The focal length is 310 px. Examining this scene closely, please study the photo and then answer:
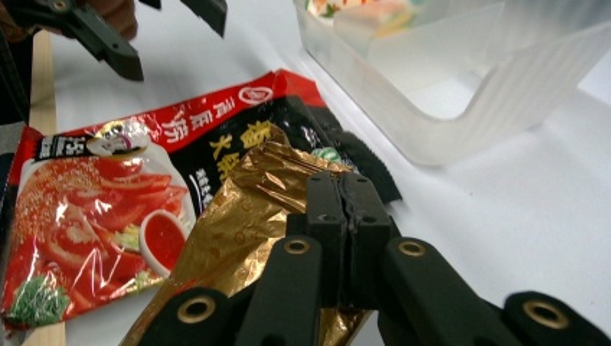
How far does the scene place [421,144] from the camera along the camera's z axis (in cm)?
20.6

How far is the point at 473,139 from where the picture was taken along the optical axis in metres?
0.209

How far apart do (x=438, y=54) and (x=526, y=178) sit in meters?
0.117

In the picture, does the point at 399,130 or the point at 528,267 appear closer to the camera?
the point at 528,267

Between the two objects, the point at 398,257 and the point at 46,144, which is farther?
the point at 46,144

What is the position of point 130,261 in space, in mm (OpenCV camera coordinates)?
(-92, 47, 164)

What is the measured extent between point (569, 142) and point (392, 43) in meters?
0.155

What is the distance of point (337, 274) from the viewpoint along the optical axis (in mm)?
78

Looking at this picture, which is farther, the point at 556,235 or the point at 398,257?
the point at 556,235

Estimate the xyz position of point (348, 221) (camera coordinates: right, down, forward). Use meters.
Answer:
(0.011, 0.013, 0.082)

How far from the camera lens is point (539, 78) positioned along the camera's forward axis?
180 mm

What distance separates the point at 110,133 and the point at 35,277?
0.354 ft

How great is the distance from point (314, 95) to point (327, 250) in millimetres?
200

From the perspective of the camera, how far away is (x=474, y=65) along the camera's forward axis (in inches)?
11.40

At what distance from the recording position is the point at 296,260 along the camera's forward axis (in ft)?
0.214

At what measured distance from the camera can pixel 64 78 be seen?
333 millimetres

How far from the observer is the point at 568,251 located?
0.598 ft

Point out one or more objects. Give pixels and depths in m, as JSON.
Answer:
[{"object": "red packet", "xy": [108, 195], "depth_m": 0.190}]
